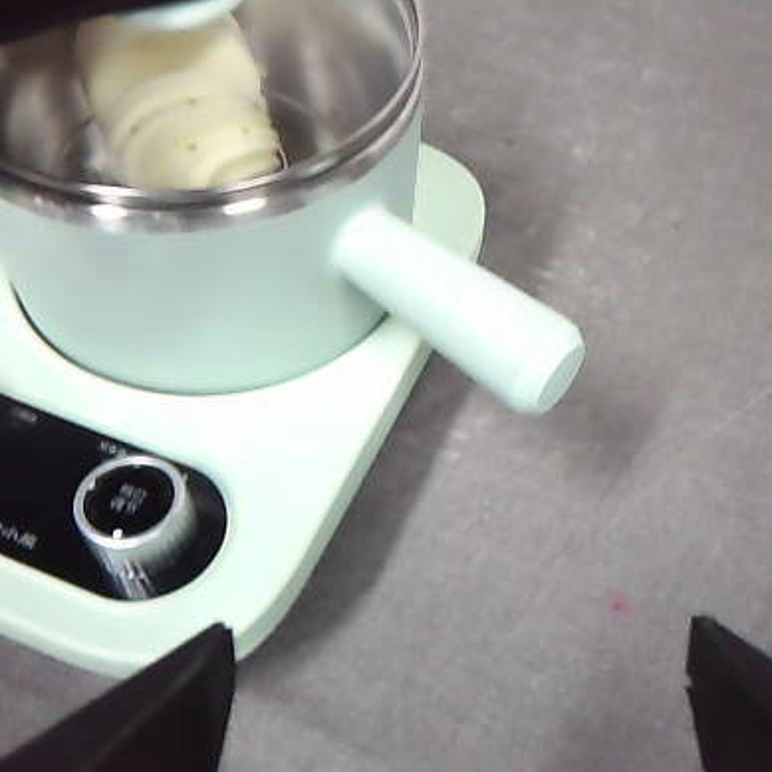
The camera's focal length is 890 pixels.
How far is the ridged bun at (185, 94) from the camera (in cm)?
30.7
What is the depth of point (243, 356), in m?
0.30
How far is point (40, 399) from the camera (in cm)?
31.1
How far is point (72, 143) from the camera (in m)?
0.32
